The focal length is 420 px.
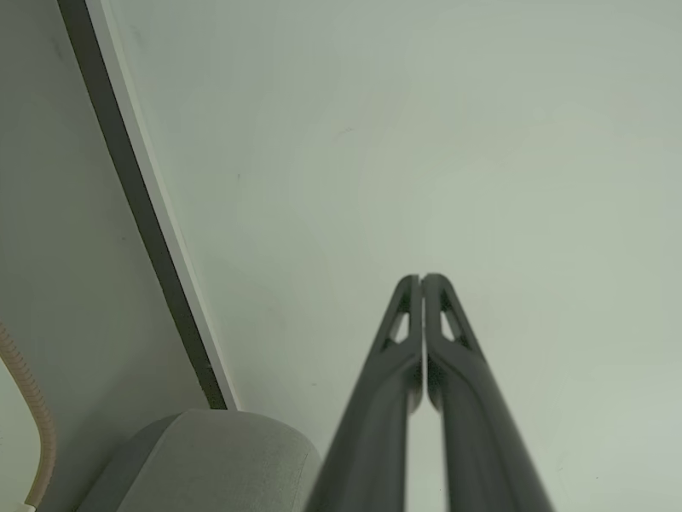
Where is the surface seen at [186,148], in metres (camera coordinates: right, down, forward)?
(-0.239, -0.169, 0.699)

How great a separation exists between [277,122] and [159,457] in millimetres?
532

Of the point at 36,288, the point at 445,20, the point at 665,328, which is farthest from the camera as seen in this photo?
the point at 665,328

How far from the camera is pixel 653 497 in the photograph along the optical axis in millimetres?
983

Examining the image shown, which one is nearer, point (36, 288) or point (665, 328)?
point (36, 288)

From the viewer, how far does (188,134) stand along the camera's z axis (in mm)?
685

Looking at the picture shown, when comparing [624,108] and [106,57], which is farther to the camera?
[106,57]

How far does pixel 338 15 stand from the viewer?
55.1cm

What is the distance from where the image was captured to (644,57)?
49.4 cm

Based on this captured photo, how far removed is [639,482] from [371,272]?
0.940 metres

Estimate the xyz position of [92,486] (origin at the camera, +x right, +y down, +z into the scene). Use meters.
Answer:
(-0.369, 0.347, 0.676)

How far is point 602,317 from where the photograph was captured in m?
0.720

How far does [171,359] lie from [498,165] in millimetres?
733

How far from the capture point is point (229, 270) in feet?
2.671

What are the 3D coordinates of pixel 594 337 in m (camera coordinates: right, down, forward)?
(0.498, 0.162, 0.748)

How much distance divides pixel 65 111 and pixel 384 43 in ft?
1.506

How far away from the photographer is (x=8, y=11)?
549mm

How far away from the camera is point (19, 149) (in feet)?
1.894

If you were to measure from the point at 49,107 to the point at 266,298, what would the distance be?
0.436 metres

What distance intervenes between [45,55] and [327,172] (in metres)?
0.401

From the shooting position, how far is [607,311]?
71.2 centimetres

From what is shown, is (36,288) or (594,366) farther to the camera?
(594,366)

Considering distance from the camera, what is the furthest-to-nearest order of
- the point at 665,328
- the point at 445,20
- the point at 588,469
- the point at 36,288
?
the point at 588,469, the point at 665,328, the point at 36,288, the point at 445,20
